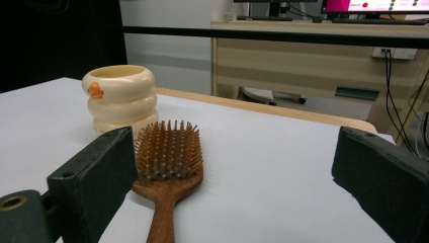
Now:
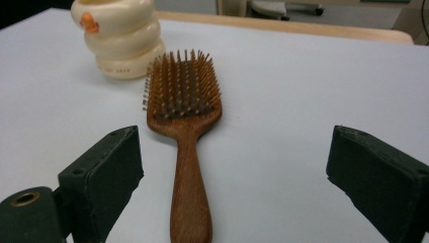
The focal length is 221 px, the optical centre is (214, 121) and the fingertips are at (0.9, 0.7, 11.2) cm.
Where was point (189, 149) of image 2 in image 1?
[166, 211]
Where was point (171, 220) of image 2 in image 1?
out of view
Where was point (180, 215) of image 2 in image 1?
out of view
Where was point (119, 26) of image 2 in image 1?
[121, 95]
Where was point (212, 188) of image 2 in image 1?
out of view
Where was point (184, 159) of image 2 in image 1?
[159, 221]
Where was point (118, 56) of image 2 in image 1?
[115, 120]
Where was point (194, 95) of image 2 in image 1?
[178, 160]
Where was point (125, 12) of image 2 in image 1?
[129, 85]
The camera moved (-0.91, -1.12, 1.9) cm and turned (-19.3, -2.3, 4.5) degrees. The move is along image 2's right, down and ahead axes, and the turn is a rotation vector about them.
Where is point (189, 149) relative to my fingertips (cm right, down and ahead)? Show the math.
In image 1: (166, 211)
Lens distortion: small
Without the rotation = (166, 211) rotated by (19.3, 2.3, -4.5) degrees = (182, 135)
Shift in y = 135 - 149 = -14 px
Pixels from centre = 135 - 121 = 14 px
Depth = (focal length × move down - pixels from centre × move ahead) / shift = (221 × (-1.12) - 14 × 1.9) / (-14) = (-247.52 - 26.6) / (-14) = -274.12 / (-14) = 19.6 cm
Right of the camera = (x - centre x) × depth / focal length = (189 - 214) × 19.6 / 221 = -2.2 cm
Down from the camera = (y - centre y) × depth / focal length = (149 - 121) × 19.6 / 221 = 2.5 cm
From the fingertips = (right, down, depth) - fingertips = (-2.2, 2.5, 19.6) - (0.9, 0.7, 11.2) = (-3.1, 1.8, 8.4) cm
If I closed now, would that point be between the fingertips? no
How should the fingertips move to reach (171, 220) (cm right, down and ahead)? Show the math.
In image 1: out of view, so can't triangulate
Depth by eye ≈ 15.7 cm
Right of the camera = (x - centre x) × depth / focal length = (171 - 214) × 15.7 / 221 = -3.1 cm
Down from the camera = (y - centre y) × depth / focal length = (220 - 121) × 15.7 / 221 = 7.0 cm
From the fingertips = (right, down, depth) - fingertips = (-3.1, 7.0, 15.7) - (0.9, 0.7, 11.2) = (-4.0, 6.3, 4.5) cm
If I closed now, would that point be between the fingertips? no
